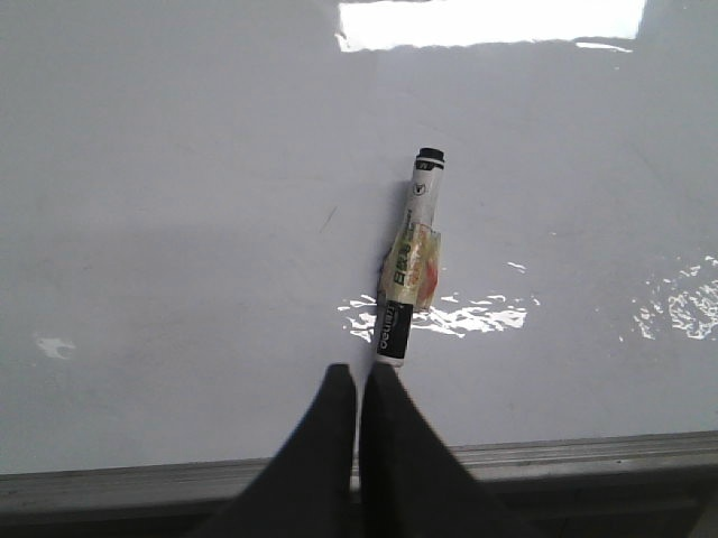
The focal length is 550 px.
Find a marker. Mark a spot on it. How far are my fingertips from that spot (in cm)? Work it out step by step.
Where the fingertips would meet: pixel (357, 403), depth ≈ 11.6 cm
Marker: pixel (410, 274), depth ≈ 27.5 cm
Ahead = object depth - fingertip depth = 27.5 - 11.6 = 15.9 cm
Right of the fingertips ≈ 2.5 cm
Down from the fingertips ≈ -1.9 cm
Distance = √(ahead² + right² + down²) = √(15.9² + 2.5² + (-1.9)²) = 16.2 cm
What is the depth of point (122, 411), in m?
0.282
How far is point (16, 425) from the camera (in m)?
0.277
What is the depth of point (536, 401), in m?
0.302
